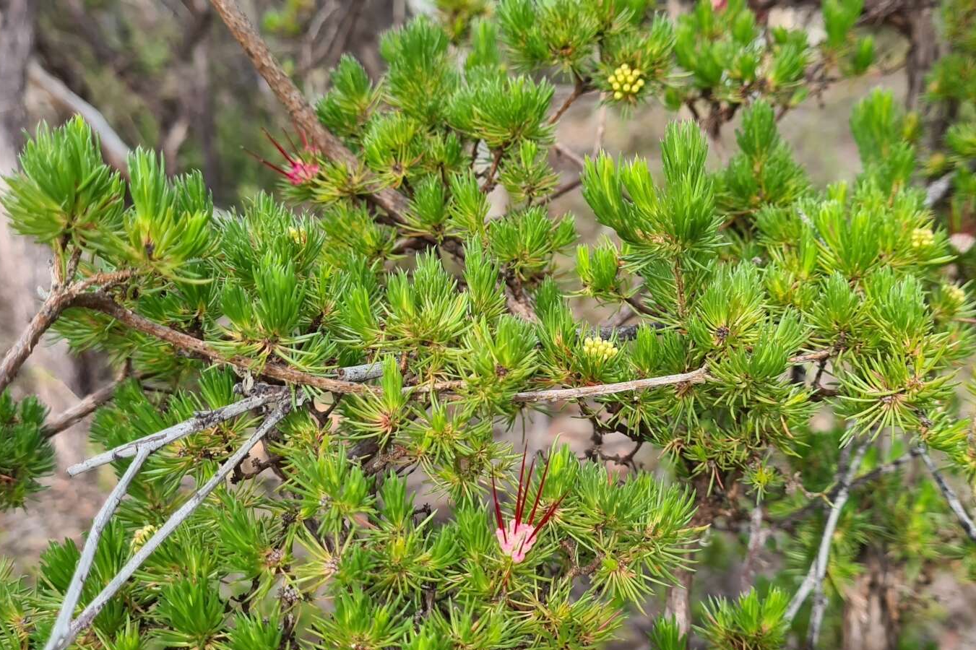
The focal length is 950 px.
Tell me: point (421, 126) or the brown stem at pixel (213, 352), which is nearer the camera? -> the brown stem at pixel (213, 352)
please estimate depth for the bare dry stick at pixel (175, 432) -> 196 millimetres
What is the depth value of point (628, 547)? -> 212 millimetres
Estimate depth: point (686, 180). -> 202 millimetres
